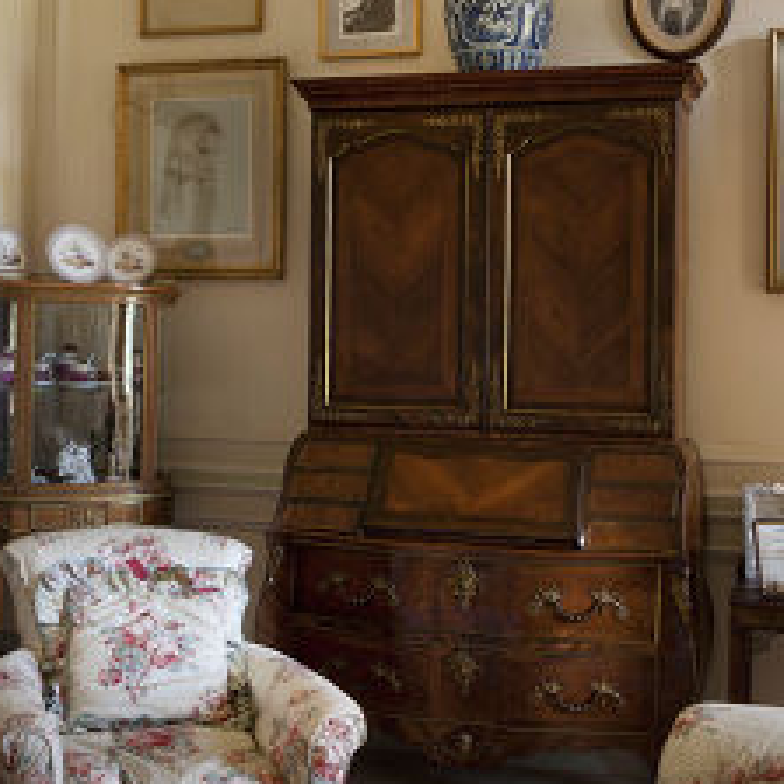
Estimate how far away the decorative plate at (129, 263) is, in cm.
448.4
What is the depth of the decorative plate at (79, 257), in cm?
434.8
